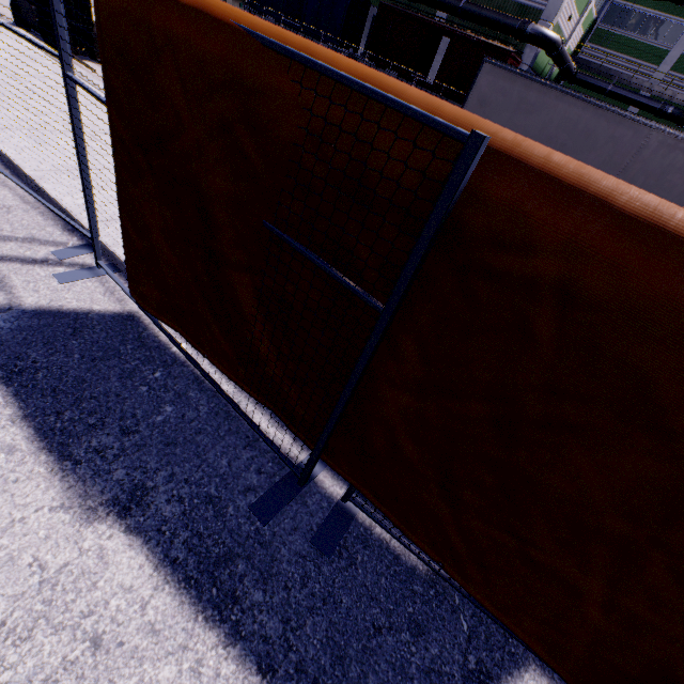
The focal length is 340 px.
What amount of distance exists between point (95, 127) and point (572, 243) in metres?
7.05

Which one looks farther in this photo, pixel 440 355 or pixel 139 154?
pixel 139 154

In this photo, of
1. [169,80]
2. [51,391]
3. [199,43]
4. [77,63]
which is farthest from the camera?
[77,63]

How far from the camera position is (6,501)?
6.12 ft

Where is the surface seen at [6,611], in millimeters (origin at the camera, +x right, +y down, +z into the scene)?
(-1549, 1248, 1581)

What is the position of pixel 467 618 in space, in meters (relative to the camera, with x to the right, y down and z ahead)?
(0.79, 1.74, 2.15)

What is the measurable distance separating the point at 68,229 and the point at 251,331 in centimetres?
306

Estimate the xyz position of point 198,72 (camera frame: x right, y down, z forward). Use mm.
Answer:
(-634, -1191, 1509)

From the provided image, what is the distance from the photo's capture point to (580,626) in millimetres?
1594

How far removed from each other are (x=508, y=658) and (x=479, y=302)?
7.43ft

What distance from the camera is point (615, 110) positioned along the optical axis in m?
13.6

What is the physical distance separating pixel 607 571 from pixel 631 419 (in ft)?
2.47

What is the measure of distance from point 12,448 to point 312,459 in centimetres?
180

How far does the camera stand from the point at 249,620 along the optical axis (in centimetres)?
182

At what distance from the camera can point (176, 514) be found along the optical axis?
2.07 m

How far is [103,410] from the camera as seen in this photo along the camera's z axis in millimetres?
2383

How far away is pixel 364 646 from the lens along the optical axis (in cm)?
190

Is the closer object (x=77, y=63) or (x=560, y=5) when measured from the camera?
(x=77, y=63)

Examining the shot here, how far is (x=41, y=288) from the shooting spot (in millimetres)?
2984

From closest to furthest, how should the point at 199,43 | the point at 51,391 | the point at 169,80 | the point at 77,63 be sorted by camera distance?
the point at 199,43 → the point at 169,80 → the point at 51,391 → the point at 77,63

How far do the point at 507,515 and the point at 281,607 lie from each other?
133 centimetres

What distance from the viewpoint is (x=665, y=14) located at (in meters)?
31.3
